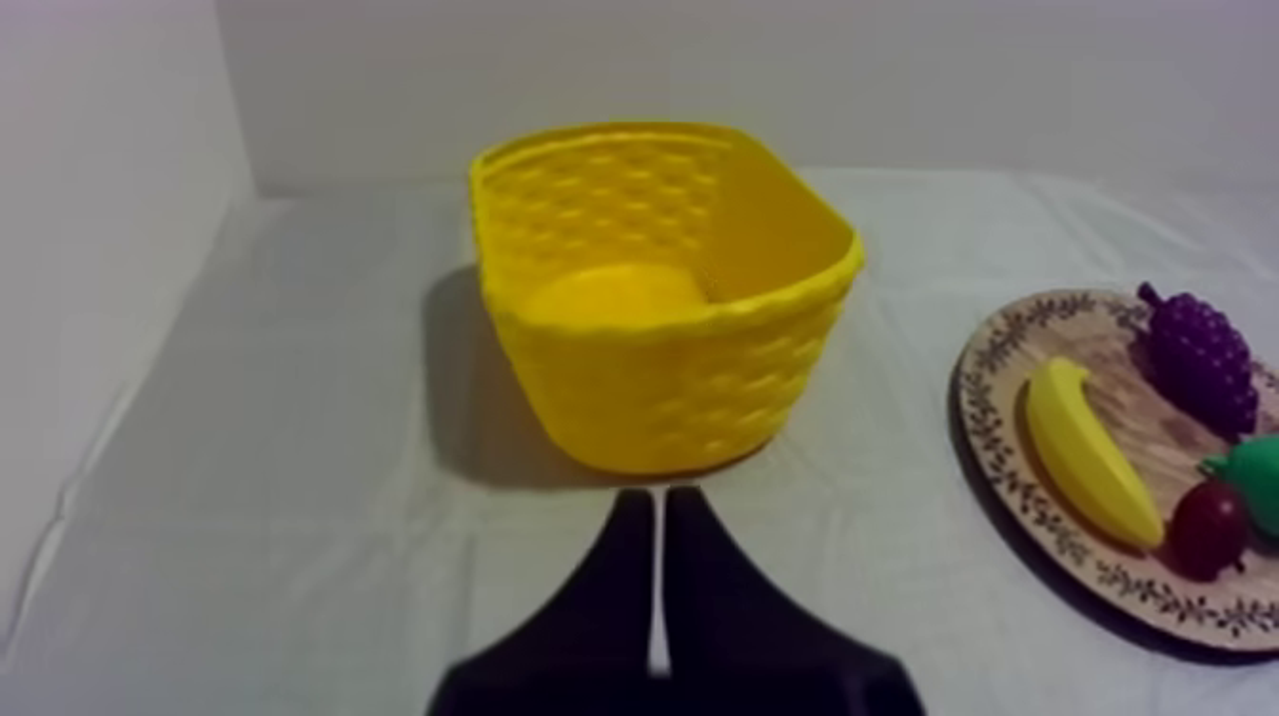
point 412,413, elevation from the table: 0.0 centimetres.
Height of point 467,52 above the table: 12.3 centimetres.
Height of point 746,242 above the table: 5.2 centimetres.
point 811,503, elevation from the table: 0.0 centimetres.
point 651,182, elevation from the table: 6.7 centimetres.
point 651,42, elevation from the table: 12.3 centimetres.
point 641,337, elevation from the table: 10.6 centimetres.
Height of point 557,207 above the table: 5.9 centimetres.
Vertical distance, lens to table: 29.8 centimetres.
